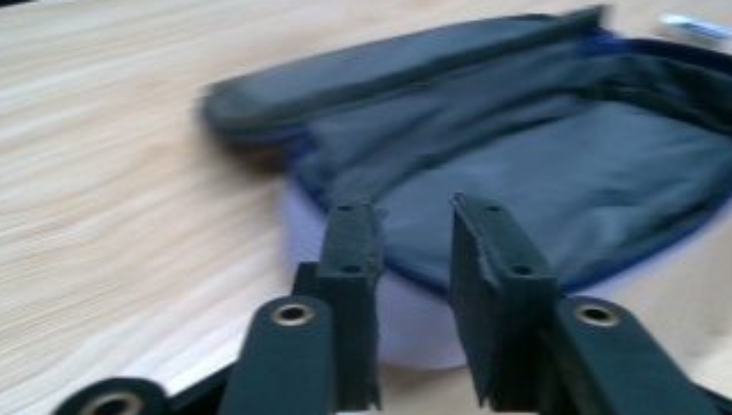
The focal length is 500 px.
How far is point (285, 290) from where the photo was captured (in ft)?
0.629

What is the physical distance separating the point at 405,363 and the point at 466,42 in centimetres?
16.8

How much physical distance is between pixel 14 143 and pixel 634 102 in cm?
33.0

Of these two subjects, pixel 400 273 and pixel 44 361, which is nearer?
pixel 400 273

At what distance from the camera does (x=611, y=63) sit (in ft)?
0.907

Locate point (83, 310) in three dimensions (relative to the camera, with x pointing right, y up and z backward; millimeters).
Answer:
(-105, -38, -183)

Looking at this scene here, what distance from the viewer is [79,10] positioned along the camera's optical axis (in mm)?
371

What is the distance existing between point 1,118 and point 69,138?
0.049 m

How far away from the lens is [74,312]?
0.600ft

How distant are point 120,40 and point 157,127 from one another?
0.377ft

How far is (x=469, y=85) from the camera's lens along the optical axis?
25.3cm

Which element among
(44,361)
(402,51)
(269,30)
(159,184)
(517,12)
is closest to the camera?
(44,361)

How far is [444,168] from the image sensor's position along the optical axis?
0.773 ft

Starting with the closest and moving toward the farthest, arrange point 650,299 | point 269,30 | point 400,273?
point 400,273
point 650,299
point 269,30

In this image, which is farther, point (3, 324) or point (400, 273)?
point (3, 324)

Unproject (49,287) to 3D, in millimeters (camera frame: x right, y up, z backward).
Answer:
(-122, -31, -190)

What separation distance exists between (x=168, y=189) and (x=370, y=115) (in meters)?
0.100

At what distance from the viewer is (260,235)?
212 mm

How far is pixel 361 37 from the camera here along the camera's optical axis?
345 mm

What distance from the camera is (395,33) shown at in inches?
13.78

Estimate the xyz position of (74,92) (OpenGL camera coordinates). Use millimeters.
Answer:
(-171, 67, -290)

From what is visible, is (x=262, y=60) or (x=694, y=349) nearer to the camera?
(x=694, y=349)

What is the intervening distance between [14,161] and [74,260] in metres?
0.083
